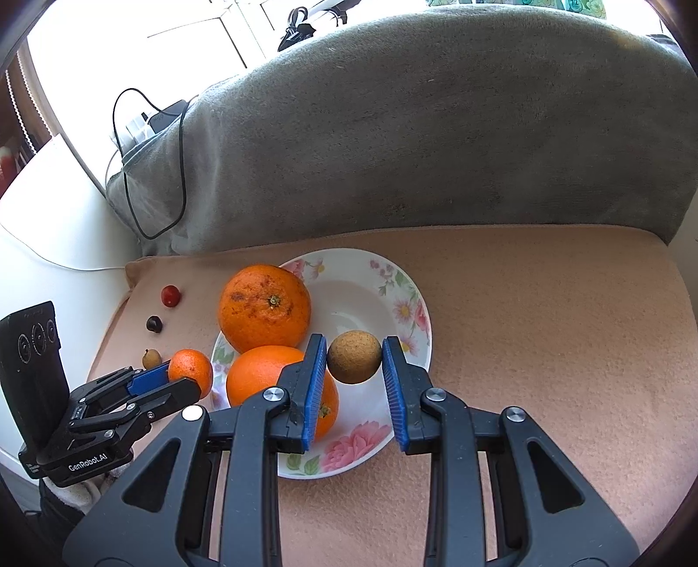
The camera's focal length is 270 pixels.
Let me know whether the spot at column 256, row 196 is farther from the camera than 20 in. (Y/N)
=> N.
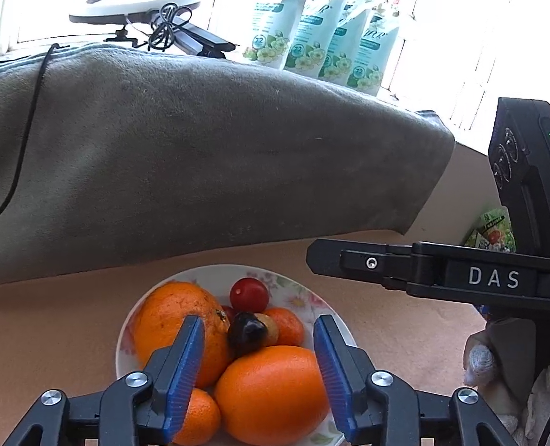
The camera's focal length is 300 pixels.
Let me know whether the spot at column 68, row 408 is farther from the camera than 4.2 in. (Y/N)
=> N.
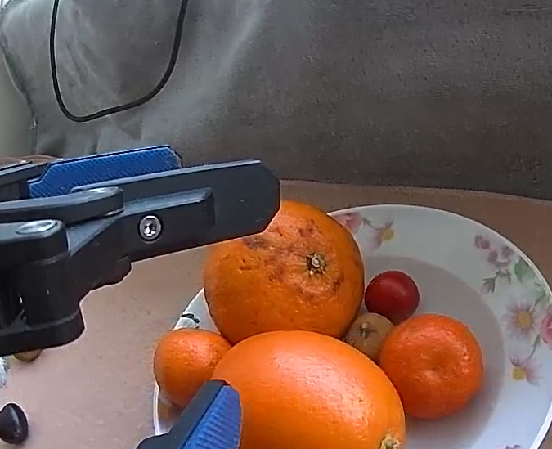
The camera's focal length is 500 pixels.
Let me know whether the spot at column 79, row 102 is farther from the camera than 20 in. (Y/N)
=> N.
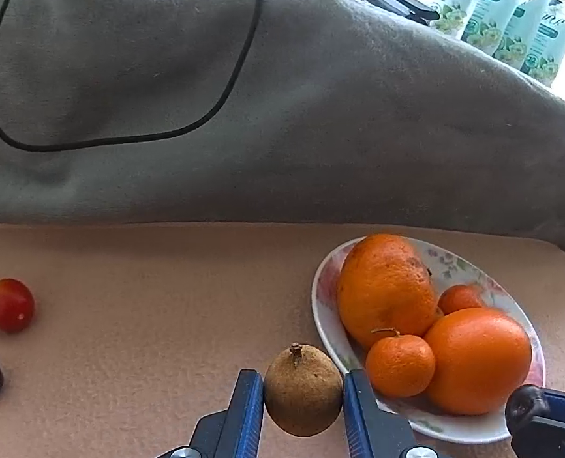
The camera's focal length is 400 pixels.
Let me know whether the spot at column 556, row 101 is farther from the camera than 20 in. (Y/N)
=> N.
